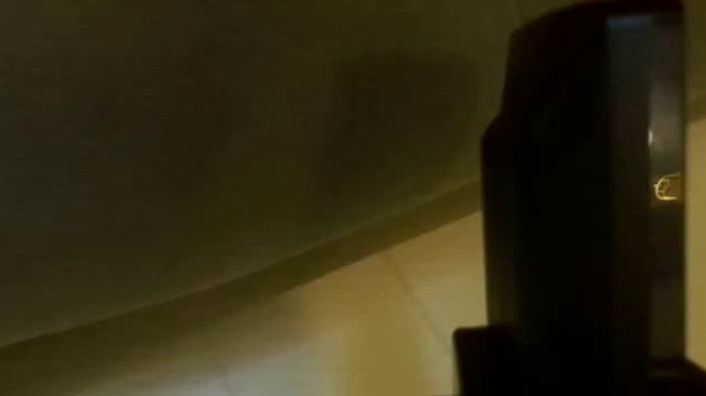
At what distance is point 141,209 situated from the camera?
0.587 feet

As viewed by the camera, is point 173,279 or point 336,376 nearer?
point 173,279

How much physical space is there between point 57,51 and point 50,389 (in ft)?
0.58

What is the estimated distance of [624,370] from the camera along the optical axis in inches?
5.31

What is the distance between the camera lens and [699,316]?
1.212 ft

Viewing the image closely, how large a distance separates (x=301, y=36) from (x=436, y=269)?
19.6cm

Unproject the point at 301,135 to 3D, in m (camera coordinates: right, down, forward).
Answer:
(-0.011, -0.014, 0.189)

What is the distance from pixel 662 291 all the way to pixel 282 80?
9.2cm

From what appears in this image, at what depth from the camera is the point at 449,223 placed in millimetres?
373

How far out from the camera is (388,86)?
0.20 meters

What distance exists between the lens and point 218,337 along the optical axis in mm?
328

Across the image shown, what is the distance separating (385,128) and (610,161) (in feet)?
0.26

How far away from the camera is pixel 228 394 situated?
31.5cm

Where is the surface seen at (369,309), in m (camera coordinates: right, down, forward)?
(0.007, 0.047, 0.347)

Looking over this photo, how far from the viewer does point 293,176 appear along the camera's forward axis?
7.61 inches

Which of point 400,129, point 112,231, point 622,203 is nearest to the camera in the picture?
point 622,203

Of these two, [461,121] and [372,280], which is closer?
[461,121]
